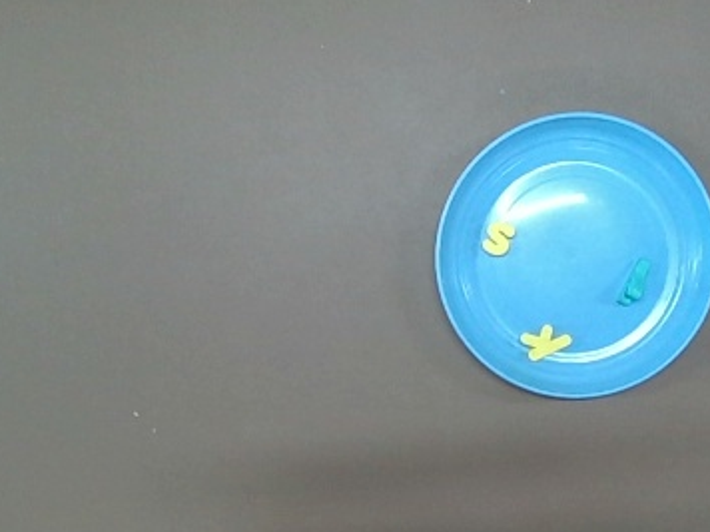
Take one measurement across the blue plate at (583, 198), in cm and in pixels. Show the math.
Actual span ≈ 19.9 cm
Opposite edges: (578, 112), (578, 399)
Apparent span = 399 - 112 = 287 px
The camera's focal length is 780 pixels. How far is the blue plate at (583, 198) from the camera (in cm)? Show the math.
Distance from the camera = focal length * actual span / apparent span = 780 * 19.9 / 287 = 54.1 cm
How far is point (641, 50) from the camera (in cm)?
54.4
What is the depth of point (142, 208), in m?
0.561
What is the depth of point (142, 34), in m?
0.548
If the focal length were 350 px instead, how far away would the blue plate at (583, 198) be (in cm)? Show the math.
Distance from the camera = focal length * actual span / apparent span = 350 * 19.9 / 287 = 24.3 cm
